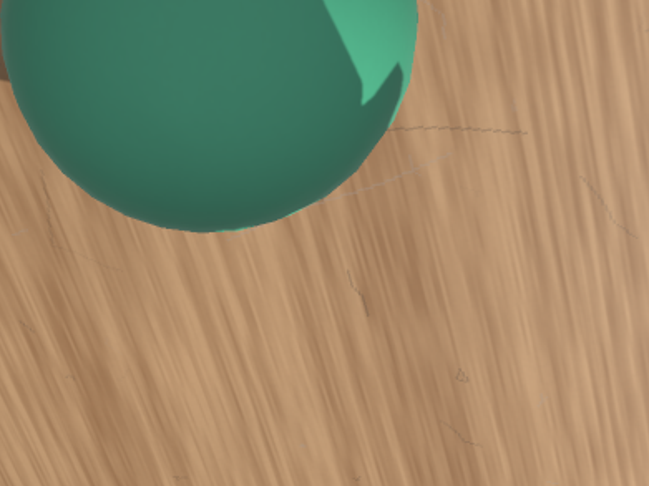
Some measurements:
I'm trying to tell which is farther from the camera, the ball near (209, 22) or the spot at pixel (216, 405).
The spot at pixel (216, 405).
For this photo, is the spot at pixel (341, 289) or the spot at pixel (209, 50) closer to the camera?
The spot at pixel (209, 50).
How far away from the viewer does the spot at pixel (324, 98) sit?
0.112m.
What depth would a depth sensor at the camera report for the spot at pixel (512, 456)?
0.184m.
how far apart the ball near (209, 22) and the spot at pixel (395, 163)
0.057m.
Could you work out the distance between the spot at pixel (209, 50) and the spot at pixel (347, 423)?
0.089m.
Find the difference in distance from the camera, the spot at pixel (347, 423) versus the spot at pixel (395, 163).
0.025m.
distance the spot at pixel (512, 456) and the spot at pixel (216, 405)
0.044m.
